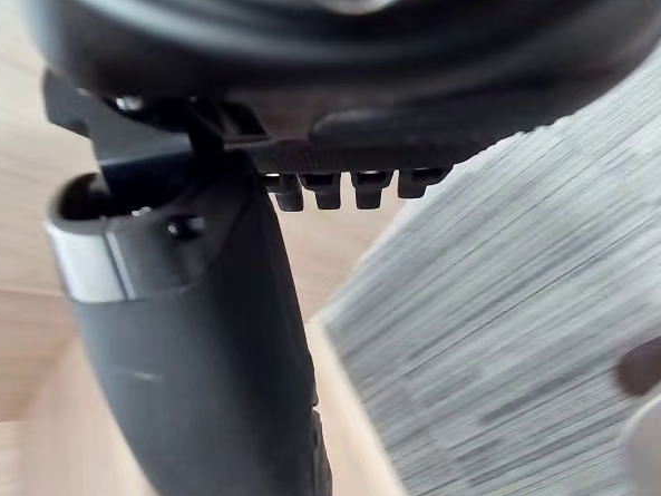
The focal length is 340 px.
[request] How much further from the lens than point x=434, y=173 is point x=0, y=378 in meters?
[reply] 0.341
[request] Find the distance between point x=470, y=441 and point x=434, y=173. In meters, please.
[reply] 0.587
[request] Along the viewing direction, how far away is point x=537, y=399 in meters?
[reply] 0.499
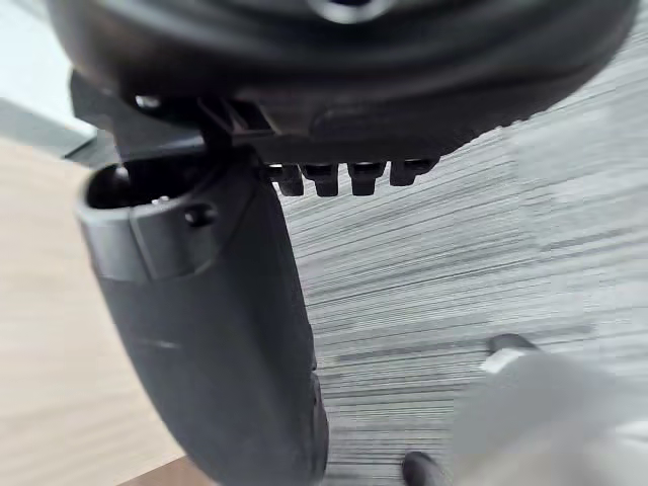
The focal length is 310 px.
[request] How much further from the lens than point x=334, y=146 is point x=81, y=349 in meters?
[reply] 0.354
[request] Find the distance between point x=81, y=349 and point x=465, y=294. In meters, please.
[reply] 0.601
[request] Along the viewing direction, how far away is point x=469, y=382 in meters?
[reply] 0.521
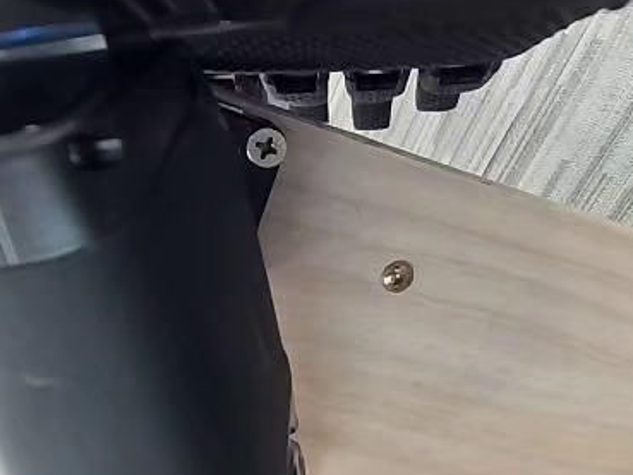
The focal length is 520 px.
[request] How much further from the lens than point x=146, y=383 is point x=505, y=359 in meters?
[reply] 0.102
[request] Find the distance between point x=551, y=436 and point x=505, y=359. In meters, please.
[reply] 0.036
[request] Along the viewing direction, how far away is point x=259, y=134 in meters?
[reply] 0.111
